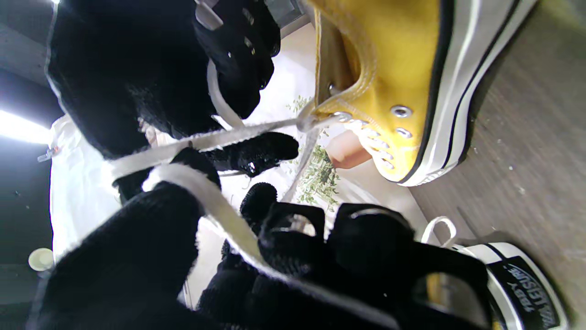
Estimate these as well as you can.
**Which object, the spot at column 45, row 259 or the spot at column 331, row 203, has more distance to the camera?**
the spot at column 45, row 259

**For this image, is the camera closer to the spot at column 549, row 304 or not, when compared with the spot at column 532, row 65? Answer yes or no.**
no

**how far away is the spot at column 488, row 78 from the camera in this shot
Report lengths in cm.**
approximately 10 cm

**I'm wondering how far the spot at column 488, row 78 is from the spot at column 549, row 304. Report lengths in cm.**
approximately 13 cm

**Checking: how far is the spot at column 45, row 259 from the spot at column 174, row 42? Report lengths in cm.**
approximately 279 cm

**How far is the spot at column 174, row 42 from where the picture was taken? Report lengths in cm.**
approximately 12 cm

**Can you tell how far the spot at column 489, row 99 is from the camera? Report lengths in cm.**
approximately 11 cm

